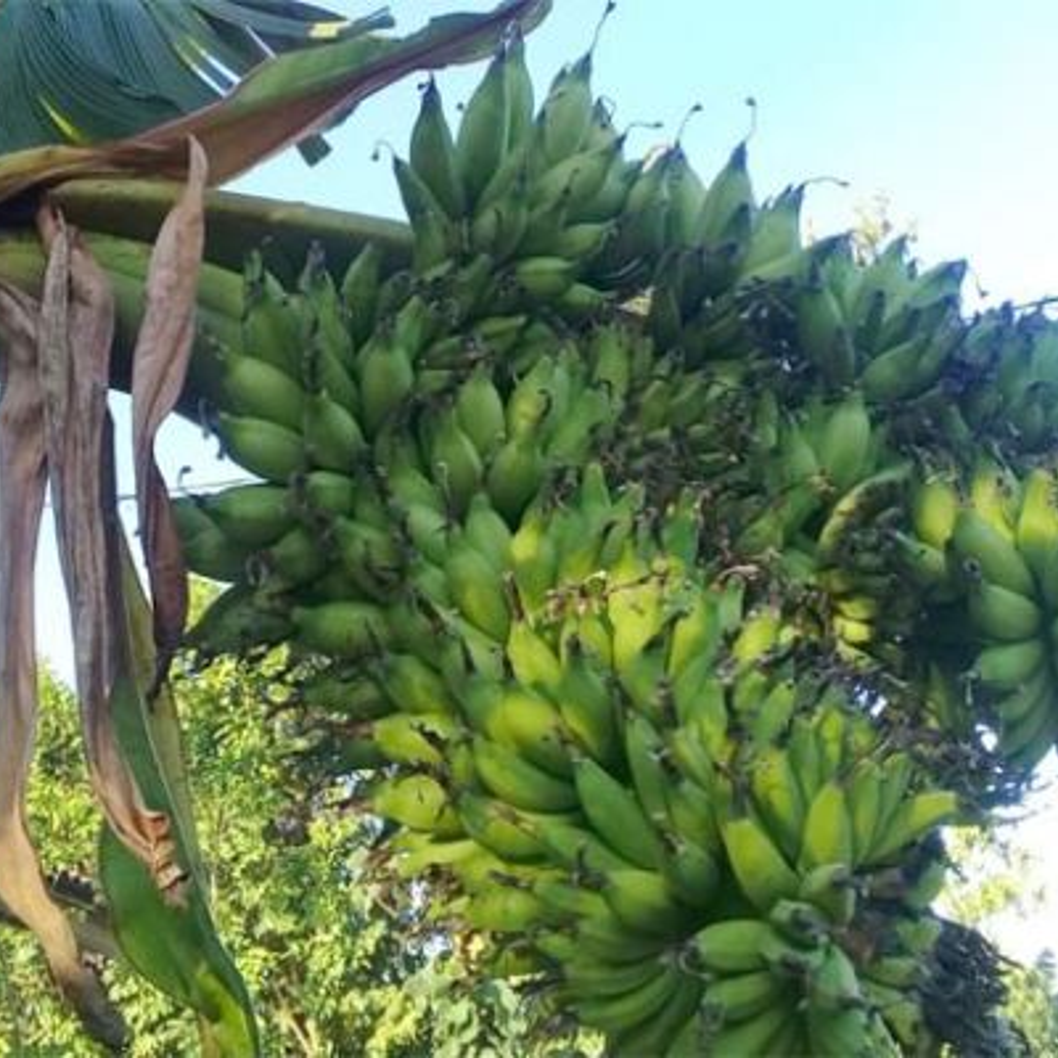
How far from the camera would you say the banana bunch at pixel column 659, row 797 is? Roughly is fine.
194 centimetres
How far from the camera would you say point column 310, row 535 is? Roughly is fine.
217 centimetres
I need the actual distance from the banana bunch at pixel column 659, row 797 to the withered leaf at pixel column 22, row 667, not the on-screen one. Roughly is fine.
51 centimetres
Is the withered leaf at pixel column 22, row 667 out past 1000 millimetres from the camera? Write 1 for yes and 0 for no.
1
